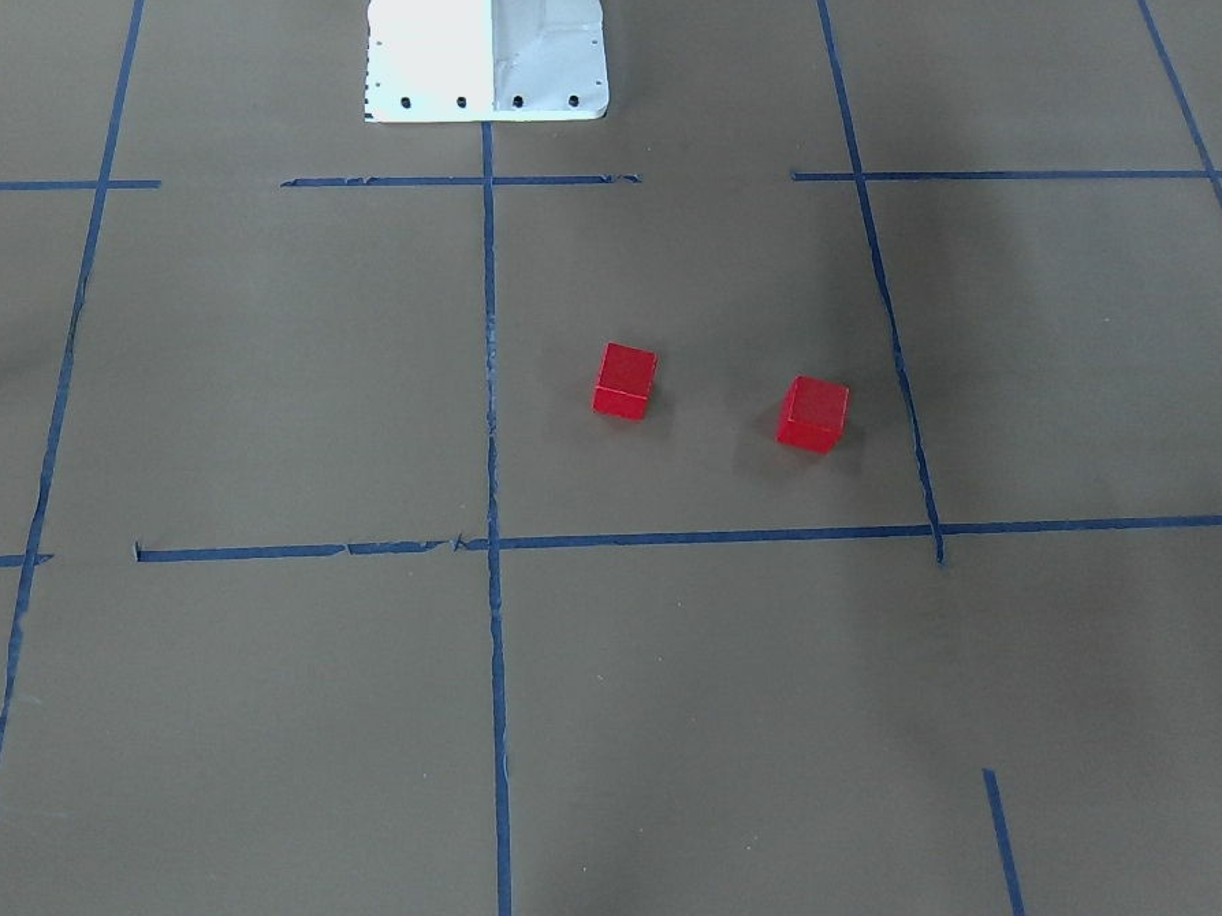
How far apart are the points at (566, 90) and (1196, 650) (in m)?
0.809
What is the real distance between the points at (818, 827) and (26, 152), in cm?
100.0
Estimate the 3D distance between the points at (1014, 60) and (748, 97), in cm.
32.8
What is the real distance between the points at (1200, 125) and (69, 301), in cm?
123.5
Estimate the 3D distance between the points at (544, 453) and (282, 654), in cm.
28.7
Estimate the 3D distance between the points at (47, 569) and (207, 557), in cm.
13.4
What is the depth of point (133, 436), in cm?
86.1
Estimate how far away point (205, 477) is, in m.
0.848
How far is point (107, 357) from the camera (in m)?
0.891
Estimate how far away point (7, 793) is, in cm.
73.6
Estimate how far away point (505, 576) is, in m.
0.822
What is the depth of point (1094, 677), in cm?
80.9
